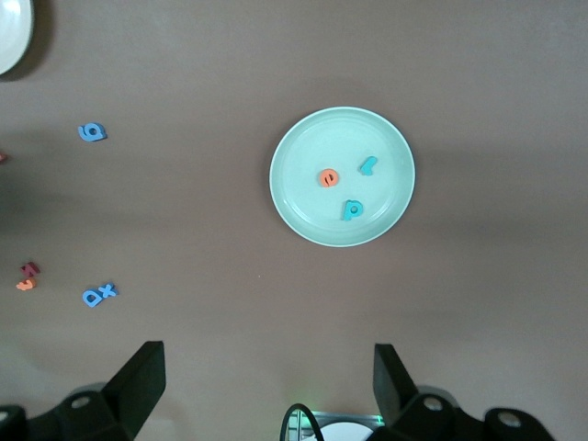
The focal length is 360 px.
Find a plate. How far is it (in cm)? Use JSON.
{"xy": [352, 141], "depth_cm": 48.9}
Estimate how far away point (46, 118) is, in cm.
50.9
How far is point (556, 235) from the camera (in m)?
0.53
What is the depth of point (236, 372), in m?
0.66
